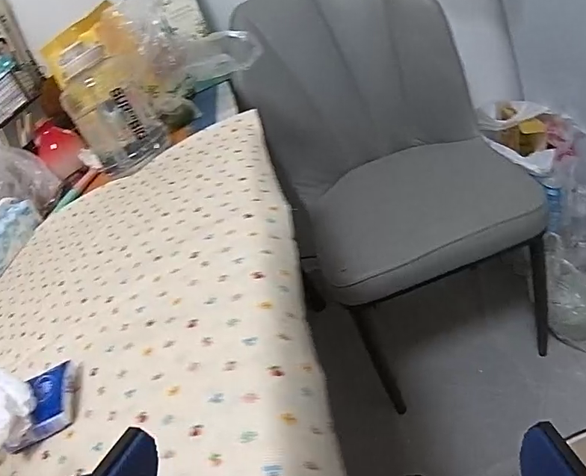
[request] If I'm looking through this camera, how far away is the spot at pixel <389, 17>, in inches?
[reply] 36.4
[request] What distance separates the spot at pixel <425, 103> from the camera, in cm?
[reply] 97.9
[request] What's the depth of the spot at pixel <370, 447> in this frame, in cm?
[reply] 95.5
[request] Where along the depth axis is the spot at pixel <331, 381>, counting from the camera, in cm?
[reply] 115.0
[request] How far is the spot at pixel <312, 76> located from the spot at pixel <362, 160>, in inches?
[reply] 9.0
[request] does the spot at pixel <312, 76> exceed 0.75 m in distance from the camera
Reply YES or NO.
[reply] YES.
